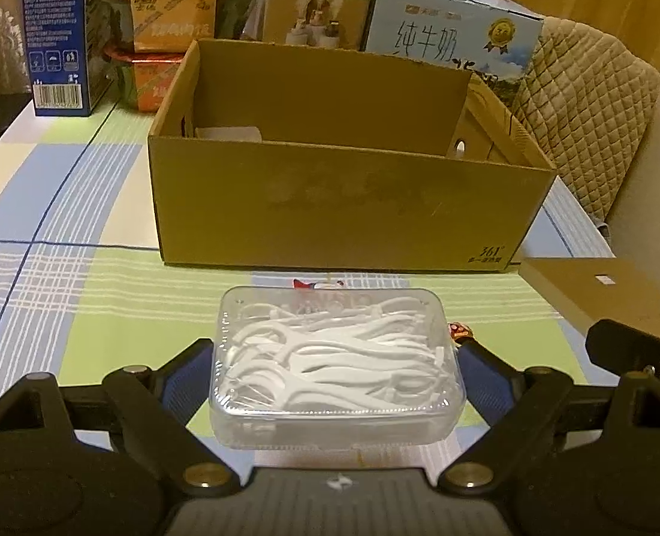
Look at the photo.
Is distance camera to the small box at (314, 6) smaller than 9 inches? (yes/no)
=> no
How much distance separates the camera from the checked tablecloth at (50, 302)? Answer in inches. No need to be exact.
=> 13 inches
Estimate, in the real 3D scene, the distance from the blue carton at (77, 9) to the checked tablecloth at (50, 302). Answer in inches. No need to be exact.
=> 14 inches
Estimate how far from the lens the blue carton at (77, 9) is. Answer in inches. No need to be exact.
=> 16 inches
